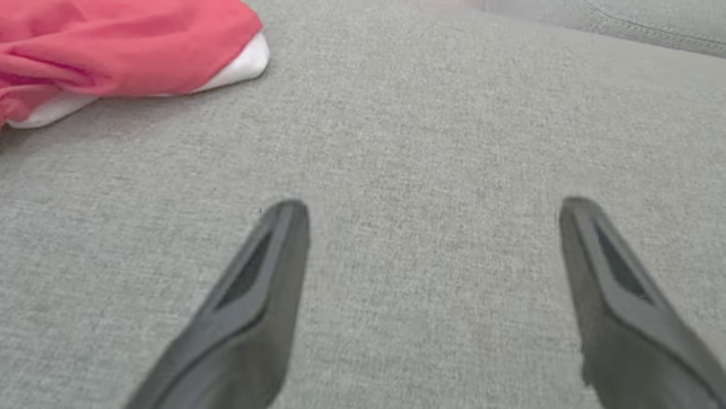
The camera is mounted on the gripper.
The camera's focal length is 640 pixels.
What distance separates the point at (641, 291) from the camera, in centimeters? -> 8.2 centimeters
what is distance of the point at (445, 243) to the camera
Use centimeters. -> 22.1 centimeters
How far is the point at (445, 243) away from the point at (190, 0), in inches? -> 7.2 inches
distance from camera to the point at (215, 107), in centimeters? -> 27.2 centimeters
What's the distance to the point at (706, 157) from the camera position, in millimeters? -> 280 millimeters
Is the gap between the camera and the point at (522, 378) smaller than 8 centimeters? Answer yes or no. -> no
